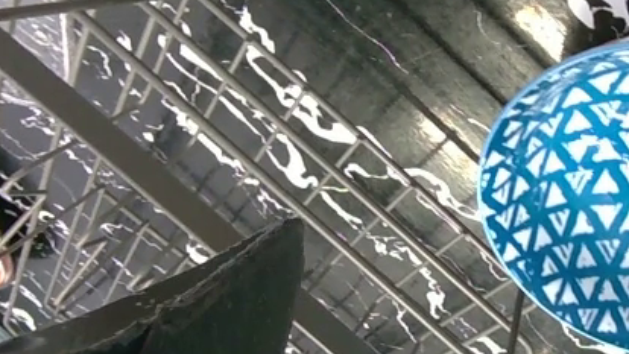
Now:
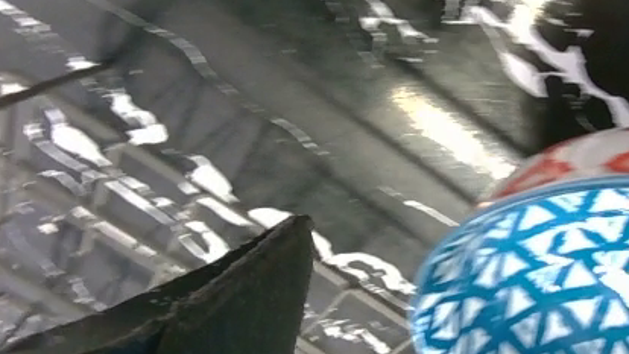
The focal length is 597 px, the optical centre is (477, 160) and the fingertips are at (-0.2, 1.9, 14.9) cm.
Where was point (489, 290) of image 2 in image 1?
[534, 179]
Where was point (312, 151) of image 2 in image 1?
[396, 70]
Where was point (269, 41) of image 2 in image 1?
out of view
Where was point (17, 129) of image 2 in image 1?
[151, 40]
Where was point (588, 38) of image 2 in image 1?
out of view
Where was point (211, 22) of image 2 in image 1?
out of view
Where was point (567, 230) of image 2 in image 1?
[600, 143]
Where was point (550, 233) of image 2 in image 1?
[587, 141]
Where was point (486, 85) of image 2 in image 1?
[550, 16]
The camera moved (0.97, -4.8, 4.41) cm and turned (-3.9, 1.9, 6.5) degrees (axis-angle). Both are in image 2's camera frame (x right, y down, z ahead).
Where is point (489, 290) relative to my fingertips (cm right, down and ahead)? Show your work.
In image 1: (534, 179)
Lens distortion: small
Without the rotation = (534, 179) rotated by (3.9, -1.9, -6.5) degrees = (514, 133)
Disparity in y = 133 - 290 = -157 px
Pixels from centre = 133 - 160 = -27 px
Depth = (focal length * move down - pixels from centre * move ahead) / disparity = (597 * (-4.8) - (-27) * 4.41) / (-157) = (-2865.6 - (-119.07)) / (-157) = -2746.53 / (-157) = 17.5 cm
Right of the camera = (x - centre x) * depth / focal length = (489 - 477) * 17.5 / 597 = 0.4 cm
Down from the camera = (y - centre y) * depth / focal length = (290 - 160) * 17.5 / 597 = 3.8 cm
Offset = (right, down, depth) - fingertips = (0.4, 3.8, 17.5) - (-0.2, 1.9, 14.9) = (0.6, 1.9, 2.6) cm
Between the fingers? no
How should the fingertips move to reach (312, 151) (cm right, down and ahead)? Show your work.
In image 1: (396, 70)
Lens distortion: small
Without the rotation = (396, 70) rotated by (3.9, -1.9, -6.5) degrees = (362, 39)
Disparity in y = 39 - 151 = -112 px
Pixels from centre = 39 - 160 = -121 px
Depth = (focal length * move down - pixels from centre * move ahead) / disparity = (597 * (-4.8) - (-121) * 4.41) / (-112) = (-2865.6 - (-533.61)) / (-112) = -2331.99 / (-112) = 20.8 cm
Right of the camera = (x - centre x) * depth / focal length = (312 - 477) * 20.8 / 597 = -5.7 cm
Down from the camera = (y - centre y) * depth / focal length = (151 - 160) * 20.8 / 597 = -0.3 cm
Offset = (right, down, depth) - fingertips = (-5.7, -0.3, 20.8) - (-0.2, 1.9, 14.9) = (-5.5, -2.2, 5.9) cm
Between the fingers? no
